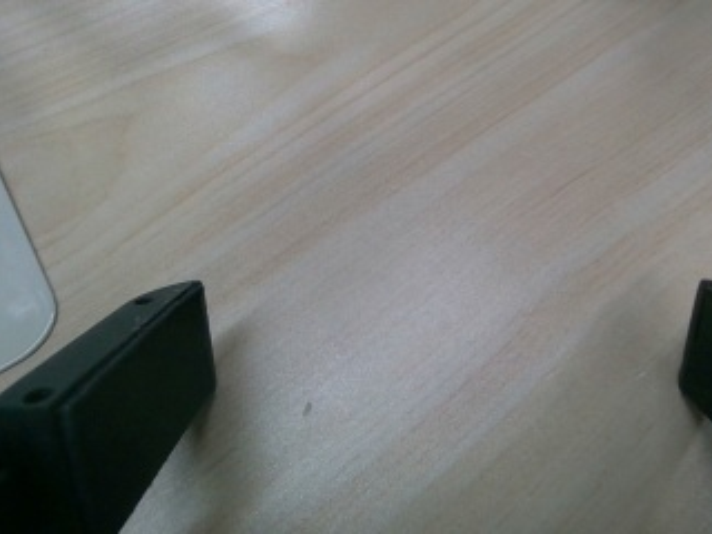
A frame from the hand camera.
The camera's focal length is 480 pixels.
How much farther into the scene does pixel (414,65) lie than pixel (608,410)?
Approximately 0.046 meters

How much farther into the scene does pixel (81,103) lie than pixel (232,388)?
Approximately 0.038 meters

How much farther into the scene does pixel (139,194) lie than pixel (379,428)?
Approximately 0.029 meters

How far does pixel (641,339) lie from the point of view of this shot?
Approximately 0.096 meters

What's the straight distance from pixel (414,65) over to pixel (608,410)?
Approximately 0.102 meters

